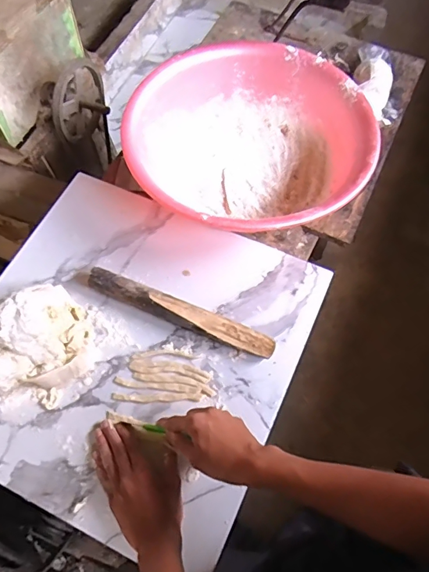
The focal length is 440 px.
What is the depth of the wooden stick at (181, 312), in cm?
68.1
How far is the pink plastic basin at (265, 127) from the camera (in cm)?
78.3
